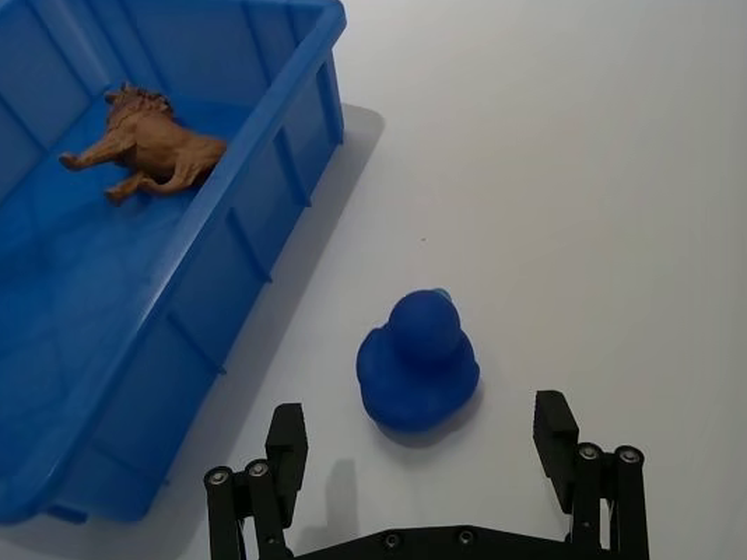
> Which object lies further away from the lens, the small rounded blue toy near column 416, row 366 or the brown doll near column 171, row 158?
brown doll
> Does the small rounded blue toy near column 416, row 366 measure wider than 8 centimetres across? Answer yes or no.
no
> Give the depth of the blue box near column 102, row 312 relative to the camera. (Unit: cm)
25.0
